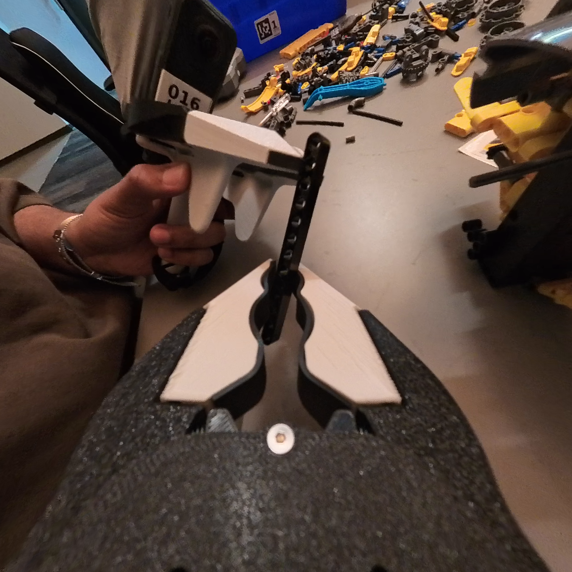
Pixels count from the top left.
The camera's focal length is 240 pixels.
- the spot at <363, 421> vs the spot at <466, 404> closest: spot at <363, 421>
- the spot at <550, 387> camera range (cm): 12.3
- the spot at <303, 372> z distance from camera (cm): 7.2
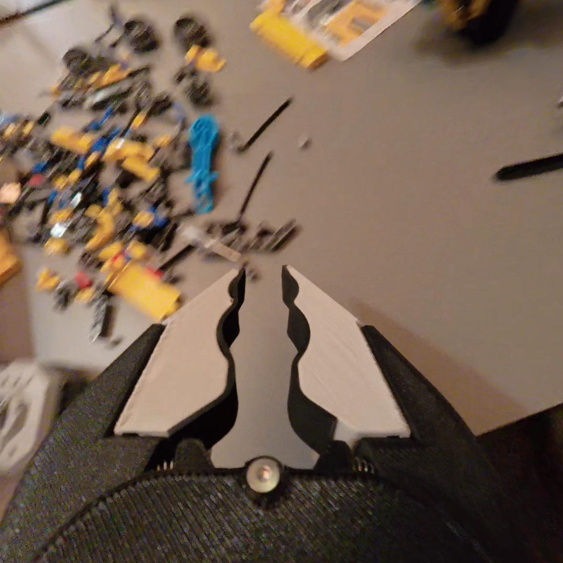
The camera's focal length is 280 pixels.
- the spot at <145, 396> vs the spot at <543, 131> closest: spot at <145, 396>
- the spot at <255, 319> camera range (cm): 20.2
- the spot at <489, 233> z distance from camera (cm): 21.4
